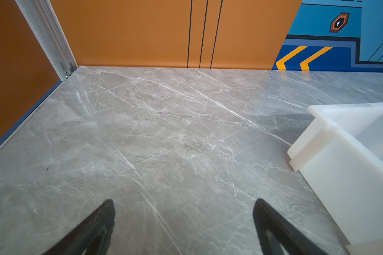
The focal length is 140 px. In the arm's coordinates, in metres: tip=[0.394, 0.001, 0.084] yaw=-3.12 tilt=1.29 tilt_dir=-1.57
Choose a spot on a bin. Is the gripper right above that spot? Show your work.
Bin: at (340, 159)
Where the gripper would land: (182, 234)
Gap right in the picture: about 0.157 m
Gap up in the picture: about 0.050 m
Picture right, in the arm's axes = (cos(yaw), sin(yaw)) = (cos(-3.12), sin(-3.12)) = (-1.000, -0.022)
Picture up, in the arm's axes = (-sin(yaw), cos(yaw)) = (0.022, -1.000)
Move = gap right * picture right + gap up * picture up = 0.157 * (-1.000, -0.022) + 0.050 * (0.022, -1.000) = (-0.156, -0.053) m
Target = tip + move = (0.394, 0.001) + (-0.156, -0.053) = (0.238, -0.052) m
Length of the move = sqrt((-0.156)^2 + (-0.053)^2) = 0.165 m
Lined up (within 0.02 m)? 0.165 >= 0.02, so no
